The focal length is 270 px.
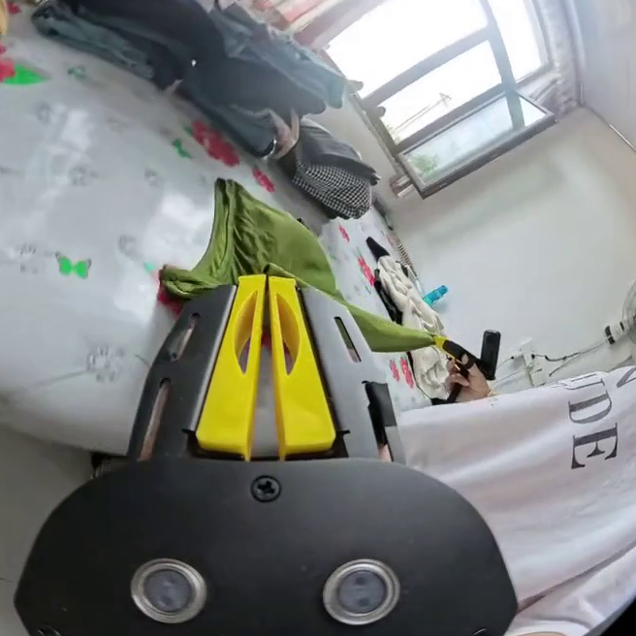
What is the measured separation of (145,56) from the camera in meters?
0.359

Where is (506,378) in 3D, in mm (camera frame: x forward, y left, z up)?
(1880, -1486, -511)

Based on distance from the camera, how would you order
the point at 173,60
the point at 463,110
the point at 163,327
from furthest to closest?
the point at 463,110
the point at 173,60
the point at 163,327

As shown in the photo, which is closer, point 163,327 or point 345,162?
point 163,327

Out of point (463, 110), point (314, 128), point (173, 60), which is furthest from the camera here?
point (463, 110)

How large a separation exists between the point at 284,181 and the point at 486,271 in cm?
210.8

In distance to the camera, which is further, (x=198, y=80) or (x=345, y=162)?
(x=345, y=162)

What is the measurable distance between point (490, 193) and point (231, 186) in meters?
2.641

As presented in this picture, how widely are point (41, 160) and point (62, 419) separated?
0.317 metres

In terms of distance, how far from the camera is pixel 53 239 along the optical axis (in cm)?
19.7

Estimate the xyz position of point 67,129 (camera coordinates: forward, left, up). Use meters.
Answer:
(0.221, 0.362, 0.269)

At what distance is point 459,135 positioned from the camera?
2.206 m

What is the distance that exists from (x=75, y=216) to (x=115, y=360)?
185mm

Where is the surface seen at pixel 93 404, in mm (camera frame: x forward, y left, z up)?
(196, 205, -91)

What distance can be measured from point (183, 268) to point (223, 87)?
1.649ft

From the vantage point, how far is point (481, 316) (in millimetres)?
2171

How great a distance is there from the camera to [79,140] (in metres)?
0.239

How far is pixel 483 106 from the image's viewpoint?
1941 mm

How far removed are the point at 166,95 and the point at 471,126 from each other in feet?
9.568

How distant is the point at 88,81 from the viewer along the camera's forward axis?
10.14 inches

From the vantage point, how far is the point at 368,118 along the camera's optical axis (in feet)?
6.310

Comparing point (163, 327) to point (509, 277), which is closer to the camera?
point (163, 327)

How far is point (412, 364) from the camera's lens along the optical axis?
127.8cm
